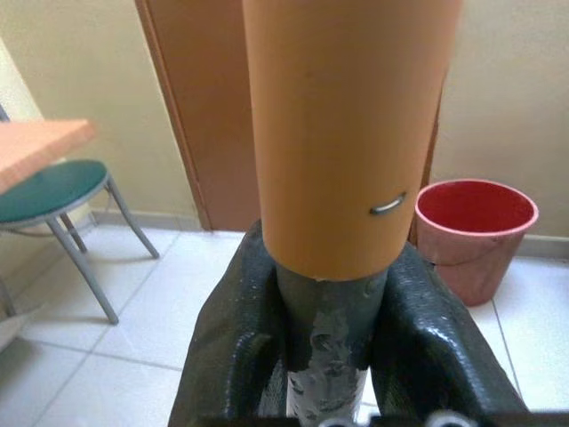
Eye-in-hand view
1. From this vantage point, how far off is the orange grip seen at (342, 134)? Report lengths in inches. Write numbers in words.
Two inches.
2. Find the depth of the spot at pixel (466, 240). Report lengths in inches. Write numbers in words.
Thirty-four inches.
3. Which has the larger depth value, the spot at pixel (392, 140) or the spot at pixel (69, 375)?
The spot at pixel (69, 375).
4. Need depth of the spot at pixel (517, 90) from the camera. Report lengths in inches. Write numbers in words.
Thirty-six inches.
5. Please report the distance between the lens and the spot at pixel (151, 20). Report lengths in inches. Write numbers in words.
Thirty-nine inches.
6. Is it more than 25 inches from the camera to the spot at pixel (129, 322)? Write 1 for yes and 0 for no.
1
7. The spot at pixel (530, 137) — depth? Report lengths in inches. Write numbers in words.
Thirty-eight inches.
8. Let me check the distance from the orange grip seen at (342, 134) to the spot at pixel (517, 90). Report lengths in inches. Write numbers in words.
Forty-two inches.
